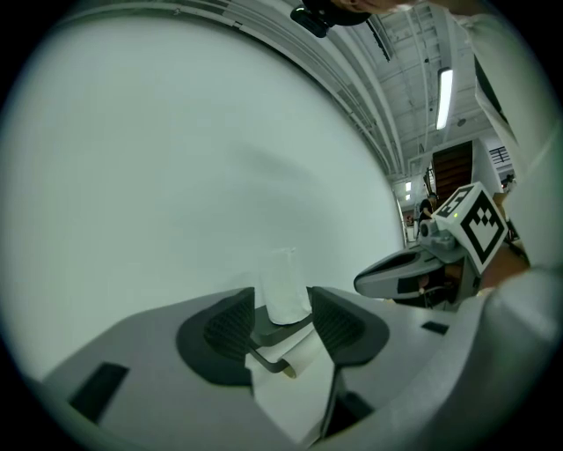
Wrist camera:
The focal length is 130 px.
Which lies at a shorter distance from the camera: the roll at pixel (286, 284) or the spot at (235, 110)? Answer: roll at pixel (286, 284)
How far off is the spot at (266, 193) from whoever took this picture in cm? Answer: 29.5
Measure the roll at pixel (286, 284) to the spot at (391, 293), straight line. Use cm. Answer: 13.3
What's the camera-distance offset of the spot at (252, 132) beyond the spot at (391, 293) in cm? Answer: 18.3
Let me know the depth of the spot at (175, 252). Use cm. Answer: 16.2
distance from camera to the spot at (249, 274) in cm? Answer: 22.8
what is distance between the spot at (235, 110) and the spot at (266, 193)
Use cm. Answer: 25.4
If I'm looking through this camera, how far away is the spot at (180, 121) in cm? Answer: 18.9
